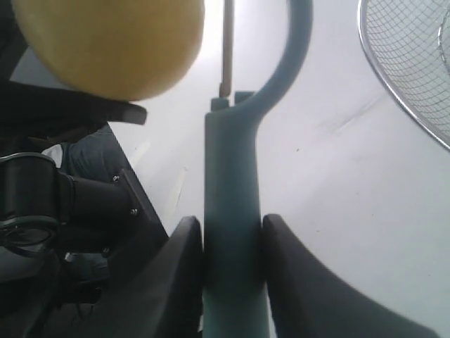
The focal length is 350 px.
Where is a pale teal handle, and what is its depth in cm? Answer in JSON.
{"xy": [235, 292], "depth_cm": 10.1}
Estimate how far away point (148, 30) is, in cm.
9.5
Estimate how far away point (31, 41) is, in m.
0.09
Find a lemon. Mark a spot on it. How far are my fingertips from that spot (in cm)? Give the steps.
Where the fingertips would meet: at (222, 246), depth ≈ 12.0 cm
Lemon: at (119, 49), depth ≈ 9.4 cm
Forward = object depth - fingertip depth = 9.4 - 12.0 = -2.6 cm
Right of the fingertips ≈ -2.8 cm
Down from the fingertips ≈ -6.0 cm
Distance = sqrt(forward^2 + right^2 + down^2) = sqrt((-2.6)^2 + (-2.8)^2 + (-6.0)^2) = 7.1 cm
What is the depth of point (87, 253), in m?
0.49
